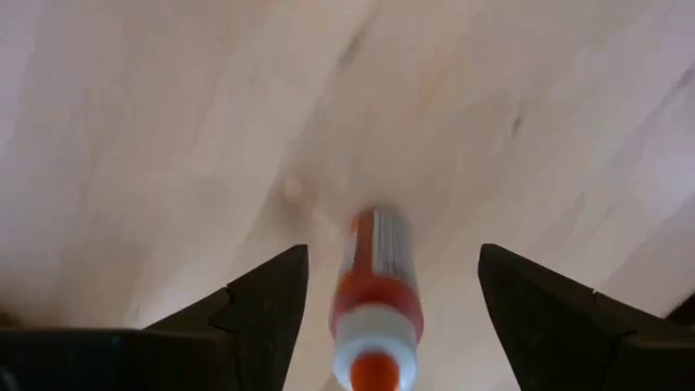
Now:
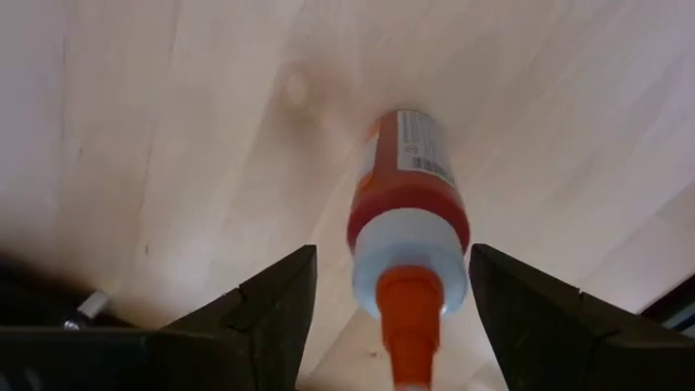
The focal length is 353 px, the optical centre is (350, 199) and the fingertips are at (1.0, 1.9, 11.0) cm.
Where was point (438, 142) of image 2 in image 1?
[403, 242]
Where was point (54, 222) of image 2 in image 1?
[53, 275]
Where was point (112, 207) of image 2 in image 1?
[111, 269]
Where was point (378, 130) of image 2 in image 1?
[357, 227]
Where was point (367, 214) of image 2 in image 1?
[346, 308]
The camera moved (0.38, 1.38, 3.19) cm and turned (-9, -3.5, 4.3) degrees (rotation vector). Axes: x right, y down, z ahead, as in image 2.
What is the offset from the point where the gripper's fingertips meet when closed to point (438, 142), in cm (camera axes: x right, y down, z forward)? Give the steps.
Same point in image 1: (403, 242)
Lens distortion: small
With the camera's turn undone = (403, 242) rotated by (9, 3.5, -4.3) degrees = (426, 182)
Disparity in y = 182 - 142 = 40 px
Pixels from centre = 182 - 199 = -17 px
Depth = (focal length * move down - pixels from centre * move ahead) / disparity = (353 * 1.38 - (-17) * 3.19) / 40 = (487.14 - (-54.23)) / 40 = 541.37 / 40 = 13.5 cm
Right of the camera = (x - centre x) * depth / focal length = (438 - 350) * 13.5 / 353 = 3.4 cm
Down from the camera = (y - centre y) * depth / focal length = (142 - 199) * 13.5 / 353 = -2.2 cm
Offset = (right, down, depth) - fingertips = (3.4, -2.2, 13.5) - (1.0, 1.9, 11.0) = (2.4, -4.1, 2.5) cm
Between the fingers? no
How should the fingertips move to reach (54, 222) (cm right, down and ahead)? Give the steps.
Same point in image 1: (53, 275)
Lens distortion: small
With the camera's turn undone = (53, 275) rotated by (9, 3.5, -4.3) degrees = (99, 236)
Disparity in x = 99 - 54 = 45 px
Pixels from centre = 99 - 350 = -251 px
Depth = (focal length * move right - pixels from centre * move ahead) / disparity = (353 * 0.38 - (-251) * 3.19) / 45 = (134.14 - (-800.69)) / 45 = 934.83 / 45 = 20.8 cm
Right of the camera ≈ -17.7 cm
Down from the camera ≈ 1.4 cm
Offset = (right, down, depth) - fingertips = (-17.7, 1.4, 20.8) - (1.0, 1.9, 11.0) = (-18.7, -0.5, 9.8) cm
Between the fingers? no
